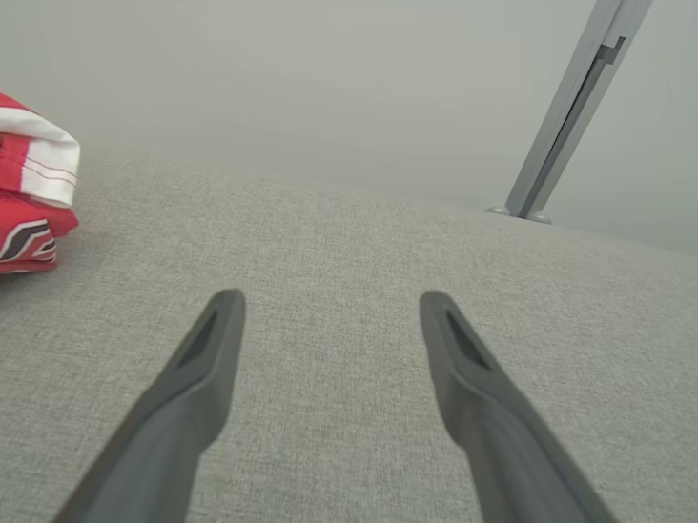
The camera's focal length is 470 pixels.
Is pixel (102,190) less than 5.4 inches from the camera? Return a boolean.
False

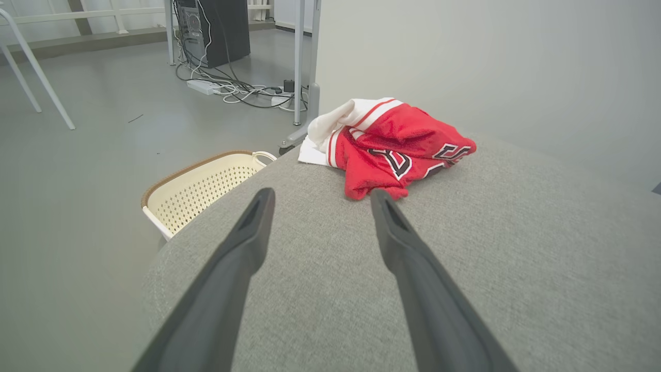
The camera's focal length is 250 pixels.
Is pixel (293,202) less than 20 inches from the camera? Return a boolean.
True

